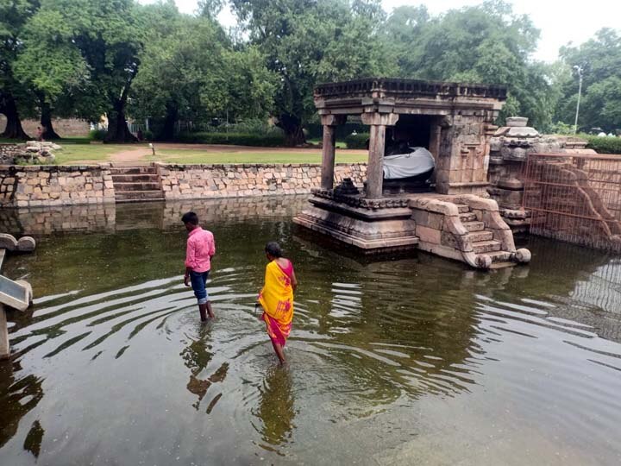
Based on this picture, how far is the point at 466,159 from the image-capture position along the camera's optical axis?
1312 cm

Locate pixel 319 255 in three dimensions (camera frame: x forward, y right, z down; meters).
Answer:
(11.34, 0.21, 0.52)

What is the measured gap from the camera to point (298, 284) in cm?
920

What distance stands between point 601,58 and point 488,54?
1997cm

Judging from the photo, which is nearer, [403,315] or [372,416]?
[372,416]

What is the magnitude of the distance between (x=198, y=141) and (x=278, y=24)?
383 inches

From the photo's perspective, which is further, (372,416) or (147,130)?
(147,130)

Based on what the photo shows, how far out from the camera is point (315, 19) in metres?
30.6

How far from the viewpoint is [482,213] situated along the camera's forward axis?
11797 millimetres

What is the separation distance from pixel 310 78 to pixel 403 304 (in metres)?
25.0

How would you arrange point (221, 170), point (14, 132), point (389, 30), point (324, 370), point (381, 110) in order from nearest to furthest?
point (324, 370) → point (381, 110) → point (221, 170) → point (14, 132) → point (389, 30)

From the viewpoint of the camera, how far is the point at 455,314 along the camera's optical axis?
7.91m

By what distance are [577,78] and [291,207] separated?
39178 mm

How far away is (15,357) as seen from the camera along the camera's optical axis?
19.9 ft

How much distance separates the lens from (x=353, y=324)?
7371mm

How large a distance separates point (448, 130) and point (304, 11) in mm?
22110

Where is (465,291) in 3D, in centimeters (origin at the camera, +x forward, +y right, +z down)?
(909, 281, 106)

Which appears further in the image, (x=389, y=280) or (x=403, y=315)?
(x=389, y=280)

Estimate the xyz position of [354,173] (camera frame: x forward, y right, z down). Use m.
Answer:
(23.67, 2.10, -2.83)

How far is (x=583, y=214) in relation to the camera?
507 inches

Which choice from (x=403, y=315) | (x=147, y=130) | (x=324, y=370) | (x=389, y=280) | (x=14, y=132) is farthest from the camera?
(x=147, y=130)

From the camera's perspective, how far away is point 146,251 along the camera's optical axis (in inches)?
448

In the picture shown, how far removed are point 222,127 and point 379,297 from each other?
34.0 m
